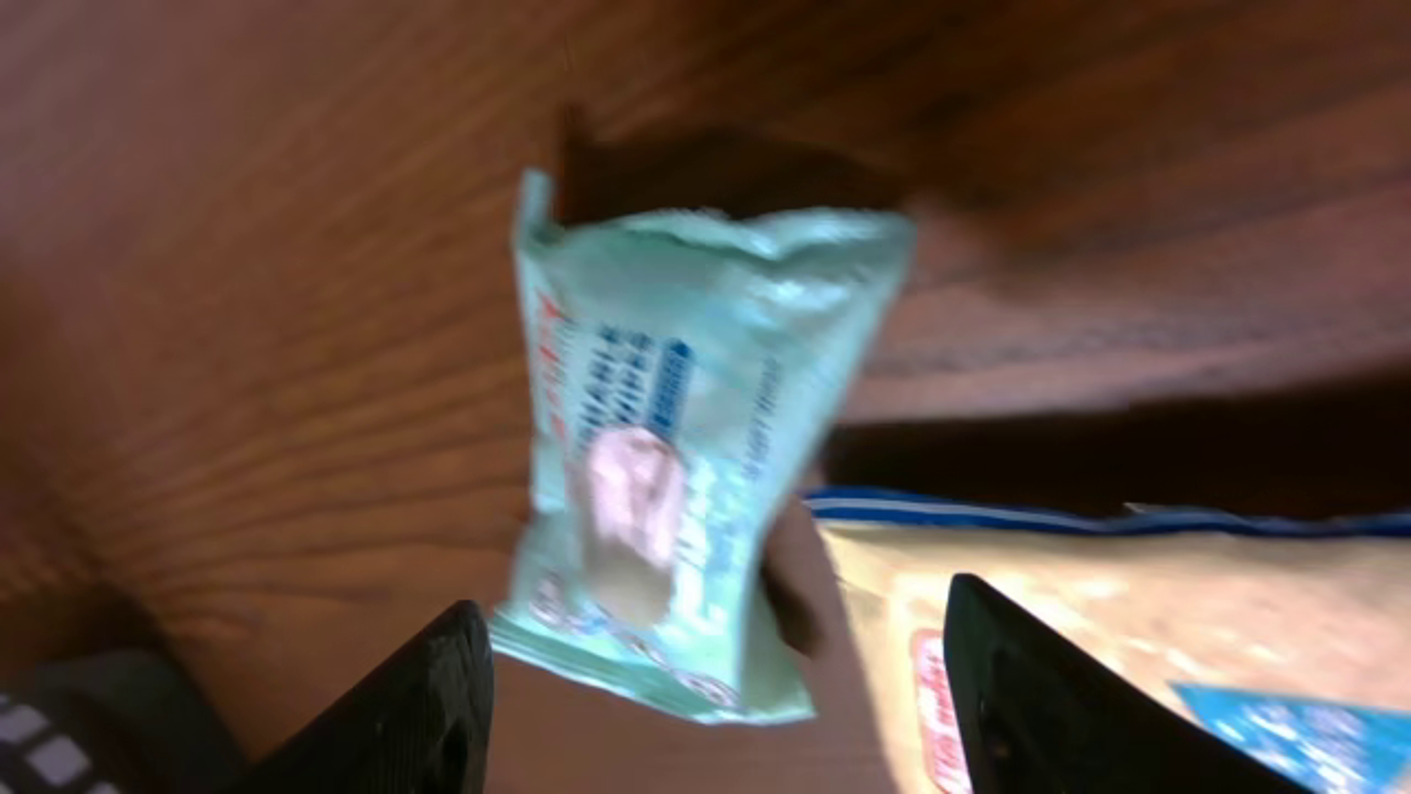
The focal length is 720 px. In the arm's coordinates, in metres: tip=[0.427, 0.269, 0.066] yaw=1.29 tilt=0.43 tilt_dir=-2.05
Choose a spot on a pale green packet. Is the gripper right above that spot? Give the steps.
Pale green packet: at (702, 316)
Where the gripper would land: (835, 449)
Offset right in the image ≈ -0.018 m
Offset up in the image ≈ 0.036 m
Image right, in the arm's axes = (cos(yaw), sin(yaw)) = (cos(1.29), sin(1.29)) = (0.277, 0.961)
Image up, in the arm's axes = (-sin(yaw), cos(yaw)) = (-0.961, 0.277)
Move = offset right × image right + offset up × image up = -0.018 × (0.277, 0.961) + 0.036 × (-0.961, 0.277) = (-0.040, -0.007) m
New position = tip + move = (0.427, 0.269) + (-0.040, -0.007) = (0.387, 0.262) m
Length of the move = √((-0.040)² + (-0.007)²) = 0.041 m
Lined up (within 0.02 m)? 0.041 ≥ 0.02, so no
